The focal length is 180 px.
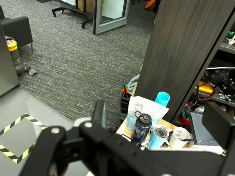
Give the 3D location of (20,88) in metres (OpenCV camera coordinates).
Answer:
(-1.375, 0.002, 2.589)

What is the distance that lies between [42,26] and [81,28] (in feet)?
2.826

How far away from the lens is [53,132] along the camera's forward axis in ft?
0.335

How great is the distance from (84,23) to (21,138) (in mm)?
3012

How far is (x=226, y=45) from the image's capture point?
1.091m

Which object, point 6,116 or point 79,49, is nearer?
point 6,116

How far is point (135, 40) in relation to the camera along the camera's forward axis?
13.529ft

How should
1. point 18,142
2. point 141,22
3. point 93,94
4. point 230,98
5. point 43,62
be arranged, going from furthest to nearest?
point 141,22 > point 43,62 > point 93,94 > point 18,142 > point 230,98

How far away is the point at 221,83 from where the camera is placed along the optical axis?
1337 millimetres

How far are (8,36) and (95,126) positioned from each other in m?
2.989

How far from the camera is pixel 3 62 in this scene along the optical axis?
2104 mm

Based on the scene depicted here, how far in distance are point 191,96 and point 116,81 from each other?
1.570 m

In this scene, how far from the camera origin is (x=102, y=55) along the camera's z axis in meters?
3.474

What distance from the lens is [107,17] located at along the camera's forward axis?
4.540 metres

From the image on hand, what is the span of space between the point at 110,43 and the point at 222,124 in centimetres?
388.0

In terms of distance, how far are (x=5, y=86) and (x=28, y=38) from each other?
3.233ft

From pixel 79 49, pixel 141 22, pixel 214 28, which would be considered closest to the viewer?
pixel 214 28

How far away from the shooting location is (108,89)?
9.169 feet

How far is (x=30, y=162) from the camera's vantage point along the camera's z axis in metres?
0.082

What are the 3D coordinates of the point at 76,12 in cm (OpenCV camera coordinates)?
(-103.9, -193.1, 462.2)

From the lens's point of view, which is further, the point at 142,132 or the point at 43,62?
the point at 43,62

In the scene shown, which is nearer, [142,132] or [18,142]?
[142,132]

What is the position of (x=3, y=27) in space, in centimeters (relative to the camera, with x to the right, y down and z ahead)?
(-153.2, -81.5, 247.0)
